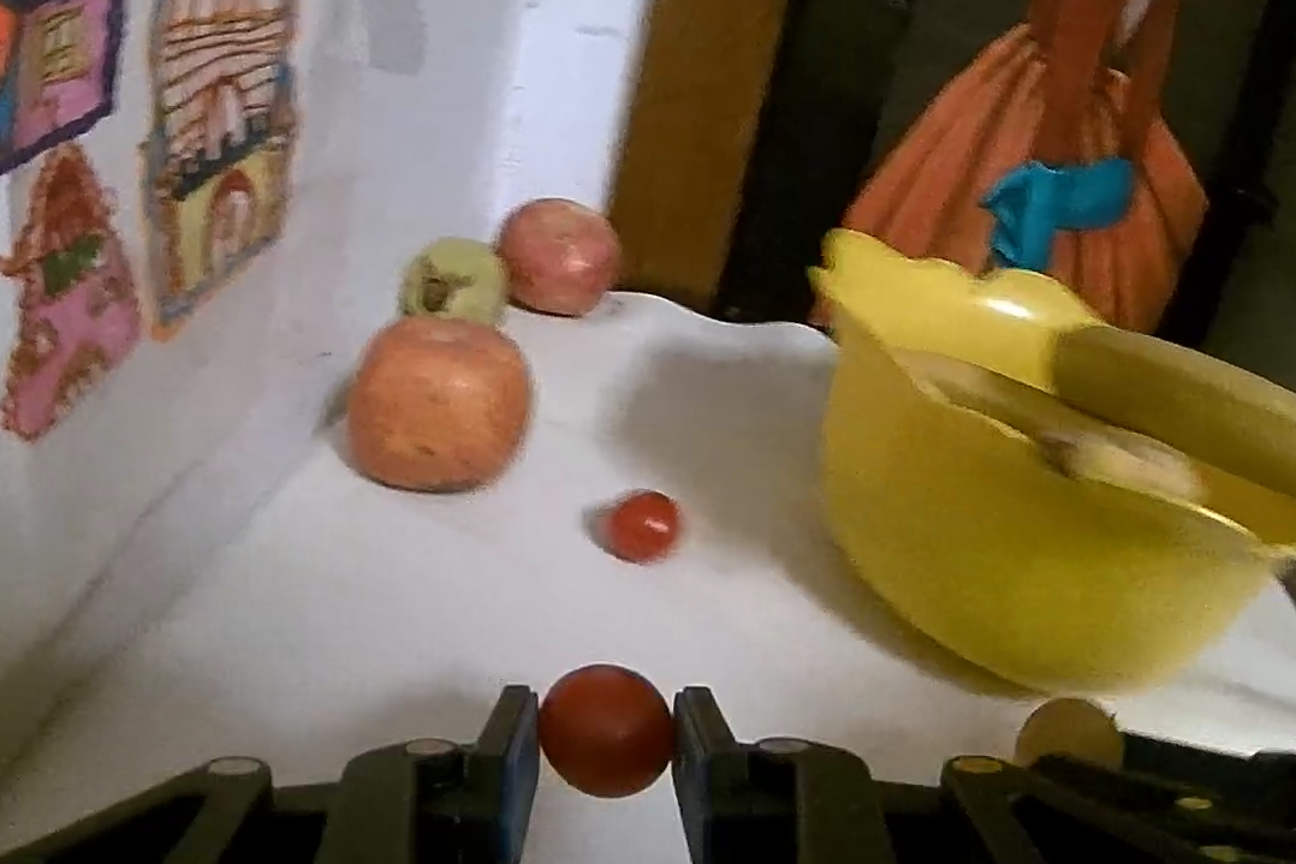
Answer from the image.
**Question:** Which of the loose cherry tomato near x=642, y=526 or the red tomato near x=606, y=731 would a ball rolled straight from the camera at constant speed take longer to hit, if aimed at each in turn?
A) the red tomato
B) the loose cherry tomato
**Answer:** B)

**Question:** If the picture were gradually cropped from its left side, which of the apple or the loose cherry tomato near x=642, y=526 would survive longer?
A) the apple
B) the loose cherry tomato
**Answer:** B)

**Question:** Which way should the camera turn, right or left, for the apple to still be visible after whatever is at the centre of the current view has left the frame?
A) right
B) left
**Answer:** B)

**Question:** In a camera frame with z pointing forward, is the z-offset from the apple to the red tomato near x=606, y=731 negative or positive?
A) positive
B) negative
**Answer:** B)

